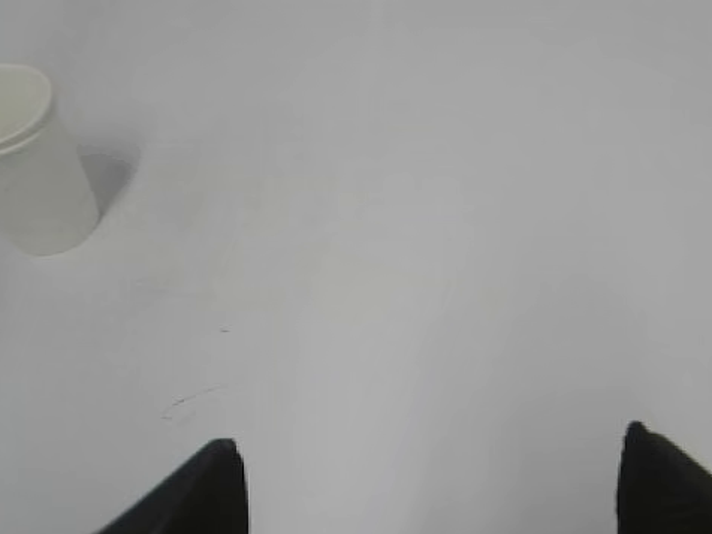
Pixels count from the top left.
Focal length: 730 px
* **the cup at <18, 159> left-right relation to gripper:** Left.
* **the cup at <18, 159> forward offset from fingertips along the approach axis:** 29.6 cm.
